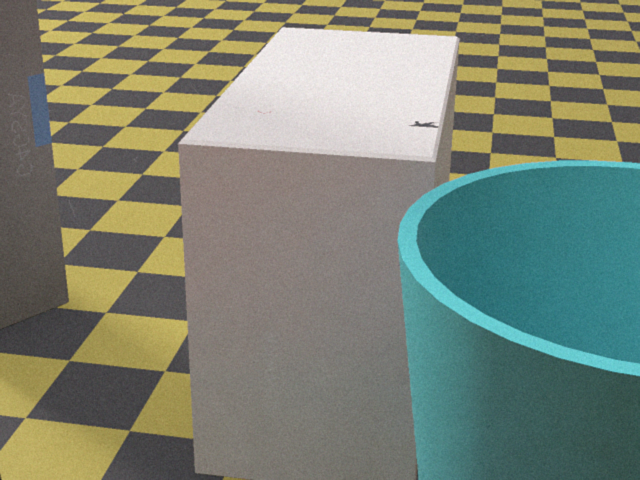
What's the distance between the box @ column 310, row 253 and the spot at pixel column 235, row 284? 20 mm
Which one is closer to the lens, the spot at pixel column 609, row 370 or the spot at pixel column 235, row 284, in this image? The spot at pixel column 609, row 370
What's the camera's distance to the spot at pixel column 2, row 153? 301 mm
